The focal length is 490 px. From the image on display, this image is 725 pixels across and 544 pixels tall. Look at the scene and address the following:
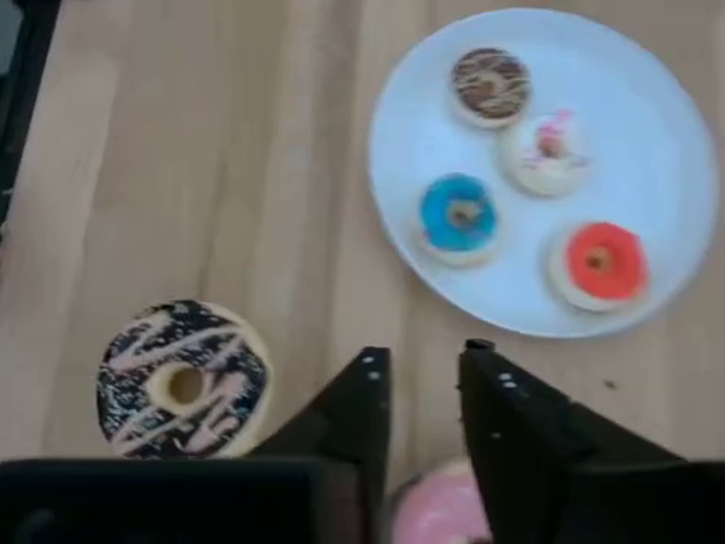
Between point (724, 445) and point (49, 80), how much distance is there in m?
0.432

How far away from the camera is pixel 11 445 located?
0.242 metres

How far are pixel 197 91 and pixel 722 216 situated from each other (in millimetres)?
316

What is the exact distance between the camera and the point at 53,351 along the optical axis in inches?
9.97

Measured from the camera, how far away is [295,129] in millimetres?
290

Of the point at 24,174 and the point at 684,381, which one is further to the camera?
the point at 24,174

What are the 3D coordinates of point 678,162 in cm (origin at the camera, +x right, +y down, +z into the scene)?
(17.9, -6.2, 26.9)

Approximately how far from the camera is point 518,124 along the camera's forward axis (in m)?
0.270

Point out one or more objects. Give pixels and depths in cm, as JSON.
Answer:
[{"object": "white plate", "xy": [654, 136], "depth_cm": 27.3}, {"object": "chocolate-drizzled donut", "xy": [178, 377], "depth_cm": 22.8}, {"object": "pink donut", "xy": [437, 511], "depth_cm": 21.3}]

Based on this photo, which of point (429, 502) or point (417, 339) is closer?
point (429, 502)

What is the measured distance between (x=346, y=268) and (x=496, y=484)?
0.196 meters

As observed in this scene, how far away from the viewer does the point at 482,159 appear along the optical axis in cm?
26.8

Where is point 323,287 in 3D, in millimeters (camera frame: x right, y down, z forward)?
(-21, 9, 266)

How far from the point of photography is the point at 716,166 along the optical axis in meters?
0.283

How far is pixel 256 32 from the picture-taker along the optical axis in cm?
30.4

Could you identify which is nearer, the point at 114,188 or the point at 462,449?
the point at 462,449

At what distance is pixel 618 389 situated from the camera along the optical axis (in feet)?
0.830

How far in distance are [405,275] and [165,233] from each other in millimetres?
135
